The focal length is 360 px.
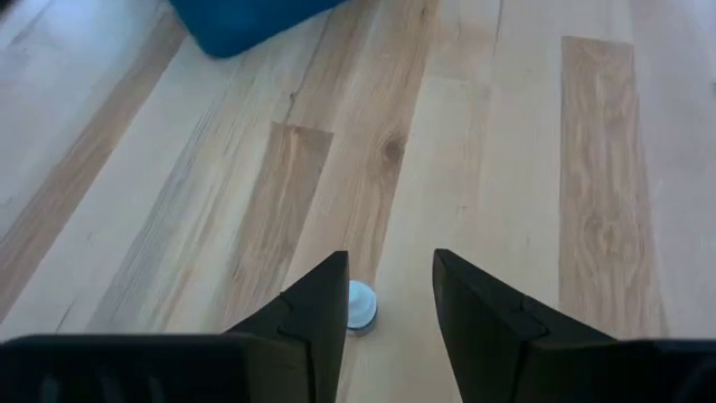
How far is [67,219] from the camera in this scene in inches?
7.97

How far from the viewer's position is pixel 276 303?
7.2 cm

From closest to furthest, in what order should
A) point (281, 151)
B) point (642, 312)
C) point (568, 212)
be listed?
point (642, 312), point (568, 212), point (281, 151)

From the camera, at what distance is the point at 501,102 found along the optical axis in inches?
8.89

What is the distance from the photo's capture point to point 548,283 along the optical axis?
0.177 m

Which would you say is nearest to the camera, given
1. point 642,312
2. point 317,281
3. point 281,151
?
point 317,281

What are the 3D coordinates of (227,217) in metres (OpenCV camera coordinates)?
(-0.073, 0.007, 0.199)

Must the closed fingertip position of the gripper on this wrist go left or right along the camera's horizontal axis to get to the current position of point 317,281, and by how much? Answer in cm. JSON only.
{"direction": "left", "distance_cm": 2.0}

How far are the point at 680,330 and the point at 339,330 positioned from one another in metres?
0.175

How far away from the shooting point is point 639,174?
0.201m

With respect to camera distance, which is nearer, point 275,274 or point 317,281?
point 317,281

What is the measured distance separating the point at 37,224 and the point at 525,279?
0.872ft

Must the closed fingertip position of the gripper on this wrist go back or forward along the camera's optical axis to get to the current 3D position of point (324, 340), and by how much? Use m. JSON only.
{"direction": "back", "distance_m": 0.039}

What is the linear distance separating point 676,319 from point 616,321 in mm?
28

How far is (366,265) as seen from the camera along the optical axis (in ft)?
0.607

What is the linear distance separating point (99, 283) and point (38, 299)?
30 millimetres

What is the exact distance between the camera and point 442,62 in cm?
24.2

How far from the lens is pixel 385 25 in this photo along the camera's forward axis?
259 millimetres

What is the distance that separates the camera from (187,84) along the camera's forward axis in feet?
0.794

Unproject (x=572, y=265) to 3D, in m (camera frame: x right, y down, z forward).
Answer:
(0.106, 0.031, 0.181)

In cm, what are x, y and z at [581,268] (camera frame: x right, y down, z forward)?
(11.1, 3.2, 18.0)

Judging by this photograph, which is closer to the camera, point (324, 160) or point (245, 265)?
point (245, 265)

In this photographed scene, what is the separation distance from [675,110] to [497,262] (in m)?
0.155

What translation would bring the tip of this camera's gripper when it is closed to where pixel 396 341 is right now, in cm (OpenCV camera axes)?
(0.7, 4.5, 5.9)

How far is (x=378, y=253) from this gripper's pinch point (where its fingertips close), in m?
0.078

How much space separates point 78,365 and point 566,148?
23.4 cm

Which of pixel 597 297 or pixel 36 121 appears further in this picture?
pixel 36 121
